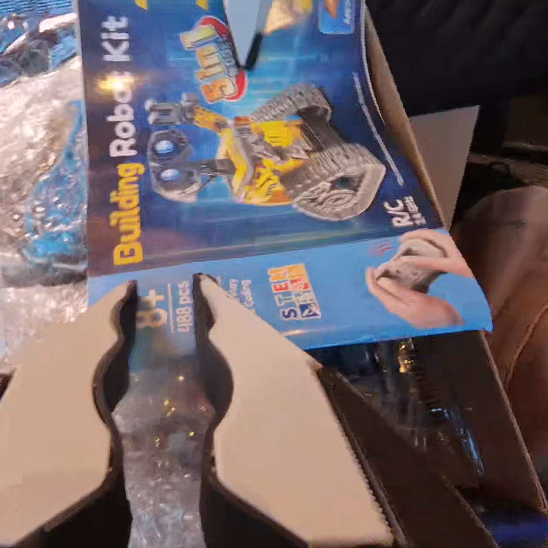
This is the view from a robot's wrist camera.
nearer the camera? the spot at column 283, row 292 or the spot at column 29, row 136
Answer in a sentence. The nearer one is the spot at column 283, row 292.
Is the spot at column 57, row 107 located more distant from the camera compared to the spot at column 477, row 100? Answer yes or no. no
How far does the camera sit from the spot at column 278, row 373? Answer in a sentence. It's roughly 9.7 centimetres from the lens.
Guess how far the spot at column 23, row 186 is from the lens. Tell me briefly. Roughly 17.7 centimetres.
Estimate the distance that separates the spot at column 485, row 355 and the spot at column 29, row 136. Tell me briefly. ~20.6 centimetres
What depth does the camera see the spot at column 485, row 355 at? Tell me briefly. Depth: 18.0 centimetres.
